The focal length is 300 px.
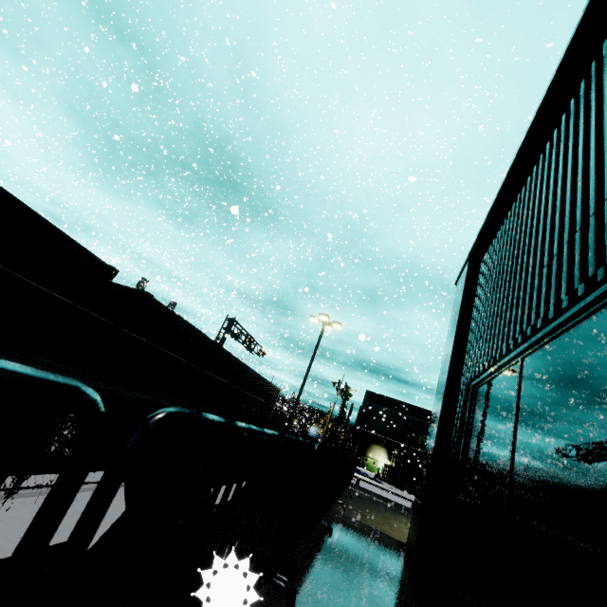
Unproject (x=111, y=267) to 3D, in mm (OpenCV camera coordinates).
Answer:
(-4178, -774, 6602)

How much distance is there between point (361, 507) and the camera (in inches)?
260

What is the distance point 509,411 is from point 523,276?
4.67 feet

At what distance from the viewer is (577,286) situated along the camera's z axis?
2127mm

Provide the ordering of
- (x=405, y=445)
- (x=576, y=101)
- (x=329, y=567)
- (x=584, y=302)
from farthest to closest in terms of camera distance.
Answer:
(x=405, y=445)
(x=576, y=101)
(x=329, y=567)
(x=584, y=302)

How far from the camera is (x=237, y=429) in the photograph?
0.99 metres

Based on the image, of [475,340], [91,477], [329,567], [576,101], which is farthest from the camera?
[91,477]

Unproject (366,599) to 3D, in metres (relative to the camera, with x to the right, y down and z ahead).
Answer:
(0.52, 2.44, 2.50)

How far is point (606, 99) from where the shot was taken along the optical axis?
7.88 feet

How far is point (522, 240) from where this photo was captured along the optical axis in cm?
363

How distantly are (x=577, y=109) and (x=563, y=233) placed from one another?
144cm

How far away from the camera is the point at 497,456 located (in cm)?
308

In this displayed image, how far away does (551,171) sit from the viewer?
3229mm

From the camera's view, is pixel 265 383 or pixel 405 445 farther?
pixel 405 445

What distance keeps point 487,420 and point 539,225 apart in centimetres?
229

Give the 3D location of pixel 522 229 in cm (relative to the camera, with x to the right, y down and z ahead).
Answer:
(269, -90, 373)

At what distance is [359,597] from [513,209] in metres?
4.95

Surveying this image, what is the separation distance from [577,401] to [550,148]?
2.97 metres

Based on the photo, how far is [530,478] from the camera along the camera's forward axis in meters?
2.35

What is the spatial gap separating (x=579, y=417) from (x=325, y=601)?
2179 mm

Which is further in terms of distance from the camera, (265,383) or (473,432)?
(265,383)

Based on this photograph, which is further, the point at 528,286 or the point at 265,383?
the point at 265,383

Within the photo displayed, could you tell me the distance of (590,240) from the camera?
6.92 ft
